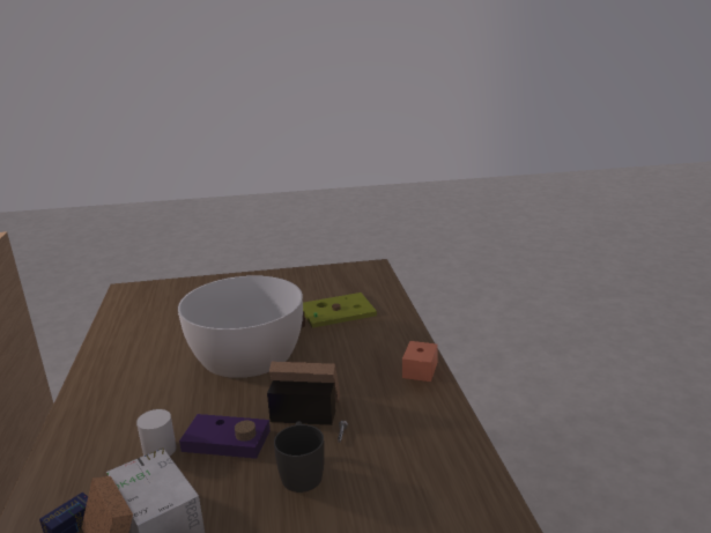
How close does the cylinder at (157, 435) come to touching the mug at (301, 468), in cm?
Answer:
about 17.9 cm
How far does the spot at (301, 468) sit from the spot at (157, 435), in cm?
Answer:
about 23.7 cm
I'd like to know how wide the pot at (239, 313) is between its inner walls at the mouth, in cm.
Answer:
about 22.6 cm
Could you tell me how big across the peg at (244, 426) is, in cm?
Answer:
about 3.1 cm
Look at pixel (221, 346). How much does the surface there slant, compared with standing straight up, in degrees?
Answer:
about 7°
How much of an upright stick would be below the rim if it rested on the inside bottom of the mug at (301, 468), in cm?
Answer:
about 6.0 cm
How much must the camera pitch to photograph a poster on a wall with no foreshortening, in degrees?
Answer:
about 23°
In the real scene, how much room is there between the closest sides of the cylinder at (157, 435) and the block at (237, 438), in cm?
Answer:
about 1.0 cm
